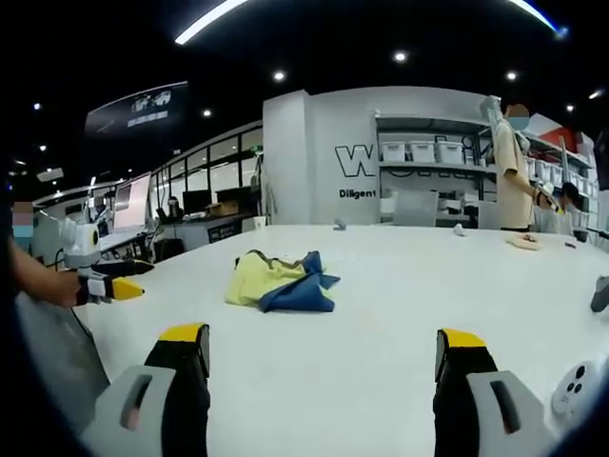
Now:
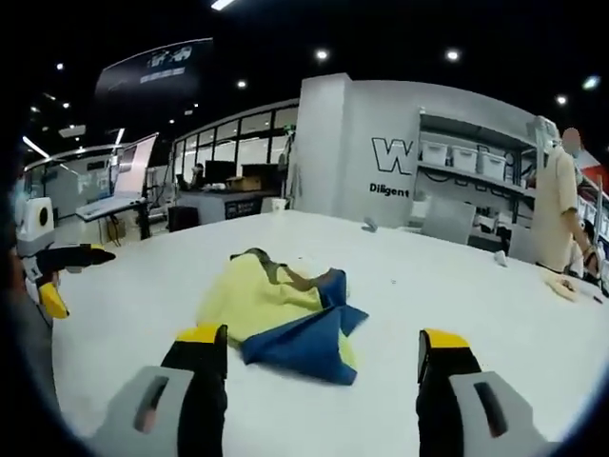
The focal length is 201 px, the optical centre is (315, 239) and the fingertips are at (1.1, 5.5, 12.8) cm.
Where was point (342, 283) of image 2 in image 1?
[317, 257]
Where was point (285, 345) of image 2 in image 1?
[286, 295]
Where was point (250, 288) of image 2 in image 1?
[257, 272]
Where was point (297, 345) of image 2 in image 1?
[293, 294]
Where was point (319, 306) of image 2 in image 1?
[304, 273]
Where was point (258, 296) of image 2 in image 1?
[264, 275]
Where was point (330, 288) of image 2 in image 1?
[310, 261]
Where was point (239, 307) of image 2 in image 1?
[252, 283]
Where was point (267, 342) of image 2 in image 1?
[275, 295]
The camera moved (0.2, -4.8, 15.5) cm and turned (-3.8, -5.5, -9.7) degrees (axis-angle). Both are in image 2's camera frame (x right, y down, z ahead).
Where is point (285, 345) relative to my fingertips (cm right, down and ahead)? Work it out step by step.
Match in image 1: (286, 295)
Lens distortion: too large to triangulate
Estimated depth ≈ 19.5 cm
Right of the camera ≈ -3.3 cm
Down from the camera ≈ 11.5 cm
Offset = (right, down, depth) - fingertips = (-3.3, 11.5, 19.5) - (1.1, 5.5, 12.8) = (-4.4, 6.0, 6.7) cm
Would closing now pinch that exact spot? no
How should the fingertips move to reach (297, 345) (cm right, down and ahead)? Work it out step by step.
Match in image 1: (293, 294)
Lens distortion: too large to triangulate
Estimated depth ≈ 19.4 cm
Right of the camera ≈ -2.0 cm
Down from the camera ≈ 11.4 cm
Offset = (right, down, depth) - fingertips = (-2.0, 11.4, 19.4) - (1.1, 5.5, 12.8) = (-3.1, 5.9, 6.6) cm
Would closing now pinch that exact spot? no
